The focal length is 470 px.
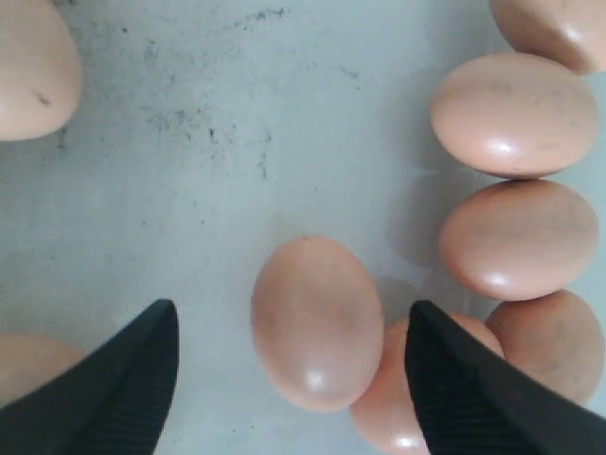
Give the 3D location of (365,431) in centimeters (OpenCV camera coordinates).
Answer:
(2.2, 7.7, 16.1)

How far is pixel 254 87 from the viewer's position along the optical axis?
165 mm

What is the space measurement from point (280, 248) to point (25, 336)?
7.9 cm

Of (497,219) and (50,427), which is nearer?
(50,427)

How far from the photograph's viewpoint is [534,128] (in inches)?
5.99

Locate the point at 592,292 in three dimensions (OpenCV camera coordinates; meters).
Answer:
(0.143, 0.042, 0.232)

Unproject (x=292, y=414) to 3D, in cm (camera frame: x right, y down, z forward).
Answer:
(-0.4, 8.0, 18.2)

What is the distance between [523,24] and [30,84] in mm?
155

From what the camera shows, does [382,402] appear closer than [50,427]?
No

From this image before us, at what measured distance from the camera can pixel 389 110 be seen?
0.602ft

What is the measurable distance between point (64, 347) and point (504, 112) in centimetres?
14.9

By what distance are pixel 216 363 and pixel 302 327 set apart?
0.049 metres

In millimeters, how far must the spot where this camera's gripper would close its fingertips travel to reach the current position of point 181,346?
30

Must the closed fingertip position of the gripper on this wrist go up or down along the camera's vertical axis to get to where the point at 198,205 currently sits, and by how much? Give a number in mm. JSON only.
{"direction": "up", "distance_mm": 33}

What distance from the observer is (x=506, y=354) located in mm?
174

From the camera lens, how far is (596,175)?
0.736 ft

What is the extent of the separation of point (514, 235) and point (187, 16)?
0.131 metres

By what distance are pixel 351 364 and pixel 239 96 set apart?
0.097 metres

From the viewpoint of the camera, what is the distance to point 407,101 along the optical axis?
0.610ft

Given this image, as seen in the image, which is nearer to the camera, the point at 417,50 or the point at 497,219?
the point at 497,219

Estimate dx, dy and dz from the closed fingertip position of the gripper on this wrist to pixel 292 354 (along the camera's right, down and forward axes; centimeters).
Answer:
(-0.2, 1.2, 2.0)

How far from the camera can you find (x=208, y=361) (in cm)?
16.9

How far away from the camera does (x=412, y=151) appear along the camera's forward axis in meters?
0.189

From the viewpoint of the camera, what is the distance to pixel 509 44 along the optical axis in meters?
0.180

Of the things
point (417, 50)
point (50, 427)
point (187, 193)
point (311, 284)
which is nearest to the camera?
point (50, 427)

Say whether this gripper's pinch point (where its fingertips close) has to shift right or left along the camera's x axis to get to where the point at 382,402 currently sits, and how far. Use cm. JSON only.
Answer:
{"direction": "right", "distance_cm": 2.7}

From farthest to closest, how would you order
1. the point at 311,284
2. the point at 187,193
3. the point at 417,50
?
1. the point at 417,50
2. the point at 187,193
3. the point at 311,284
